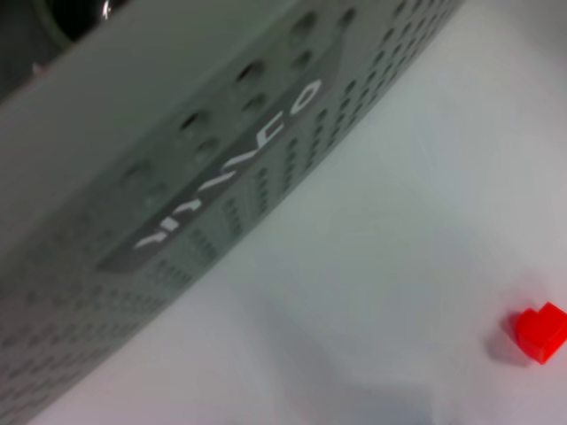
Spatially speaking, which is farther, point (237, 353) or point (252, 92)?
point (237, 353)

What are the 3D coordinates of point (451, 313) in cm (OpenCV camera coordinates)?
(6.3, 3.6, 19.8)

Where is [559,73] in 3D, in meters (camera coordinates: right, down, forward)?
(0.112, -0.057, 0.216)

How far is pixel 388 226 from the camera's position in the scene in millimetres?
203

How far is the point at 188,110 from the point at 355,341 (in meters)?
0.14

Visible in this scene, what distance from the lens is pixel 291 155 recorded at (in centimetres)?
13.5

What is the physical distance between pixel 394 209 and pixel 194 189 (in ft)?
0.41

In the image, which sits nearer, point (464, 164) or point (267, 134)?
point (267, 134)

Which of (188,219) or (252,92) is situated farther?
(188,219)

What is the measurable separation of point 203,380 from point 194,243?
81 mm

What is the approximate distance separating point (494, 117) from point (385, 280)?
0.08 metres

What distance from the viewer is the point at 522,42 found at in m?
0.22

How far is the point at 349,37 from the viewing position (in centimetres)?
9.7

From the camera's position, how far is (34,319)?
0.286 feet

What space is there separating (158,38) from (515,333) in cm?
17.9

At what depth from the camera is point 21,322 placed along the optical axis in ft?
0.27

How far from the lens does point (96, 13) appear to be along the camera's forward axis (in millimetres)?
192

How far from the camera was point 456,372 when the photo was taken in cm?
19.4

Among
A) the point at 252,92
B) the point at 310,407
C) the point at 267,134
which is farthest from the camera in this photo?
the point at 310,407

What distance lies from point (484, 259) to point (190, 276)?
11.1 cm

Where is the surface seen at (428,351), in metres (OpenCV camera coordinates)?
(0.054, 0.049, 0.195)

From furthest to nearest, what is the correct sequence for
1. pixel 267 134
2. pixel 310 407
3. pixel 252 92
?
1. pixel 310 407
2. pixel 267 134
3. pixel 252 92

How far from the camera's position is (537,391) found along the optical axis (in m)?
0.19
